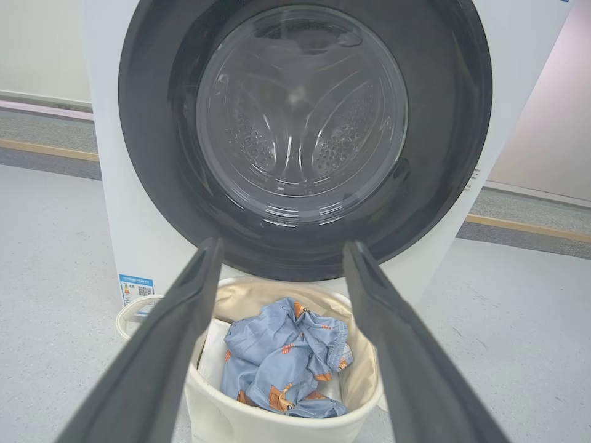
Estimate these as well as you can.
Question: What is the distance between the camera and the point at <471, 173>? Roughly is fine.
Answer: The camera is 42 cm from the point at <471, 173>.

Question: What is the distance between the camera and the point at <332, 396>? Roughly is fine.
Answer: The camera is 52 cm from the point at <332, 396>.

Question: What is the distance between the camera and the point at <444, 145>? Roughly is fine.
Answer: The camera is 41 cm from the point at <444, 145>.

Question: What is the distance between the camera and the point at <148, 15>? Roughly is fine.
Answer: The camera is 34 cm from the point at <148, 15>.

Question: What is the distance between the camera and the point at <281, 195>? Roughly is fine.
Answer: The camera is 53 cm from the point at <281, 195>.

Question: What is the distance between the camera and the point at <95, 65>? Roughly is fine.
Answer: The camera is 40 cm from the point at <95, 65>.

